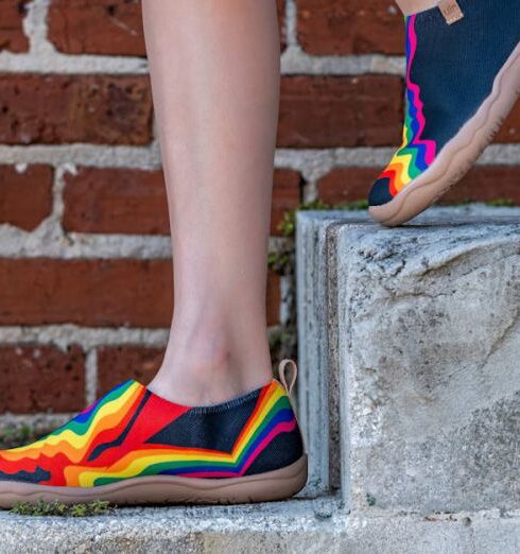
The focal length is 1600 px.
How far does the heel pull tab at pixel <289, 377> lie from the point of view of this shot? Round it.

1.3 meters

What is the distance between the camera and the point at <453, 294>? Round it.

1.2 meters

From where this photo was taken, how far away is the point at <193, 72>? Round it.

1.3 meters

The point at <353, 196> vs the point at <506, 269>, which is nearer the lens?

The point at <506, 269>

